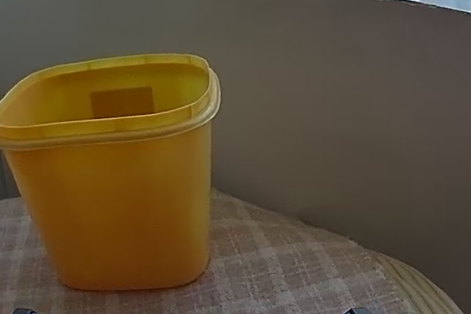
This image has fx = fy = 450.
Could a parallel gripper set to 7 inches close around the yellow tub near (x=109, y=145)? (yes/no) yes
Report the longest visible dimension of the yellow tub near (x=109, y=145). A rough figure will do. 7 inches
